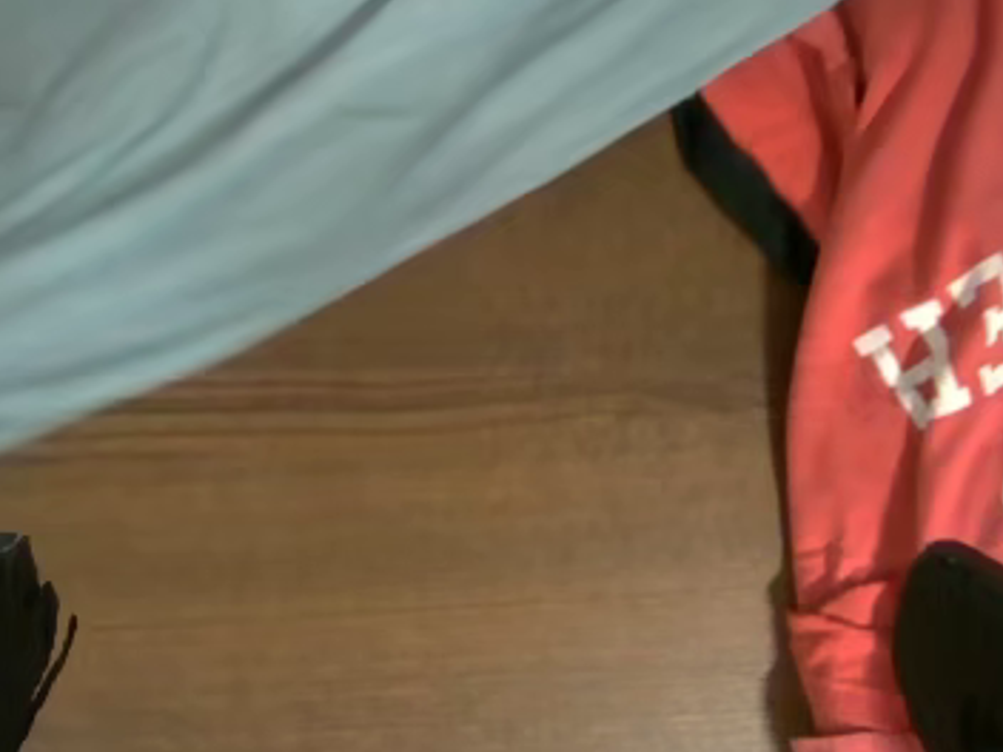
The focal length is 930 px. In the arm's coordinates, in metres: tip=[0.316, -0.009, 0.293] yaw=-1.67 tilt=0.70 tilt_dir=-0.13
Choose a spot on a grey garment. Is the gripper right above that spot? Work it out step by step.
Grey garment: pixel (44, 89)
Where the gripper would land: (454, 525)
Gap right in the image ≈ -0.191 m
Gap up in the image ≈ 0.190 m
Image right, in the arm's axes = (cos(yaw), sin(yaw)) = (cos(-1.67), sin(-1.67)) = (-0.099, -0.995)
Image up, in the arm's axes = (-sin(yaw), cos(yaw)) = (0.995, -0.099)
Move = gap right × image right + gap up × image up = -0.191 × (-0.099, -0.995) + 0.190 × (0.995, -0.099) = (0.208, 0.171) m
Target = tip + move = (0.316, -0.009) + (0.208, 0.171) = (0.524, 0.162) m
Distance to move = √(0.208² + 0.171²) = 0.269 m
Lined up (within 0.02 m)? 0.269 ≥ 0.02, so no
